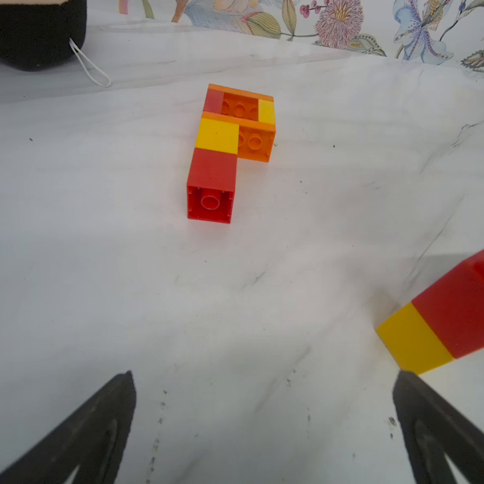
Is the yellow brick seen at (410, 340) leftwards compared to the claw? no
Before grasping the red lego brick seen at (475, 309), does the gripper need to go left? no
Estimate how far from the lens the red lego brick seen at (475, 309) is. ~11.9 centimetres
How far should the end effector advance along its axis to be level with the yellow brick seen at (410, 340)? ~4.9 centimetres
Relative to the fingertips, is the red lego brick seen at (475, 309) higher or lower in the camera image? higher
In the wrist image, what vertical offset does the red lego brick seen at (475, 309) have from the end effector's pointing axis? 0.7 centimetres up
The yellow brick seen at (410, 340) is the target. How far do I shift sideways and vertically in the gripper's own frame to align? 8.1 centimetres right, 3.0 centimetres down
